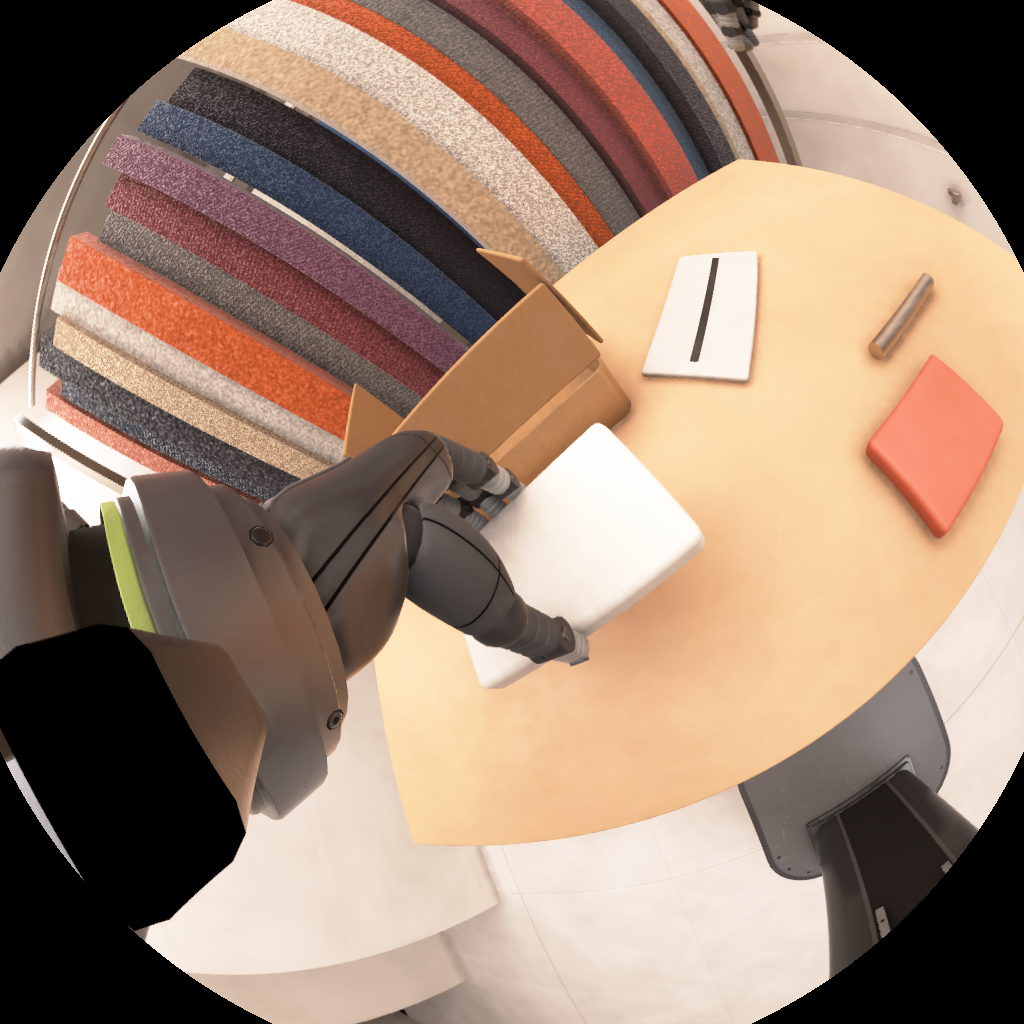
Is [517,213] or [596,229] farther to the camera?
[596,229]

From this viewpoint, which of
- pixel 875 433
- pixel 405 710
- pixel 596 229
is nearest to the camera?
pixel 875 433

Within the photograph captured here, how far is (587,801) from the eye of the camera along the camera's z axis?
17.3cm

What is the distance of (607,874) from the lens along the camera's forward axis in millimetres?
596

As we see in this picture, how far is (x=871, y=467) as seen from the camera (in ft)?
0.424

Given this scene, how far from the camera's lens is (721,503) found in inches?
7.86

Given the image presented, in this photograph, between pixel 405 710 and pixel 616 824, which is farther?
pixel 405 710

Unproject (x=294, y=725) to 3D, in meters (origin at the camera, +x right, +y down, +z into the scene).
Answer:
(-0.027, 0.027, 0.030)

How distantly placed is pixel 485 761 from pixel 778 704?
22.9 centimetres

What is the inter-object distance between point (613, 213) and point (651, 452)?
1.945ft

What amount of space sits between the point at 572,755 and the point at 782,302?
41.8cm

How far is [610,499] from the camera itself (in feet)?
0.451

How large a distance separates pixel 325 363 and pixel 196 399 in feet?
0.960

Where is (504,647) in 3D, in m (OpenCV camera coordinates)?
(-0.002, 0.043, 0.101)

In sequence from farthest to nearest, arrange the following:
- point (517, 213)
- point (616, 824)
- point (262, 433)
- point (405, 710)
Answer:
point (262, 433)
point (517, 213)
point (405, 710)
point (616, 824)

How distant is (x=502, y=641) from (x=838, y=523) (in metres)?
0.209

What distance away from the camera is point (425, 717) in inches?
11.71

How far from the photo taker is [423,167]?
12.15 inches

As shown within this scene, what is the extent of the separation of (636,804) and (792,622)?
150mm

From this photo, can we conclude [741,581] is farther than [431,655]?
No

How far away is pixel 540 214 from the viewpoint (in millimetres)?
417

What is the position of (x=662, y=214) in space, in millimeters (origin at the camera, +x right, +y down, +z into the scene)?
(237, -468, 353)

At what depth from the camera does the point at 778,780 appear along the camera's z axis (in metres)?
0.361
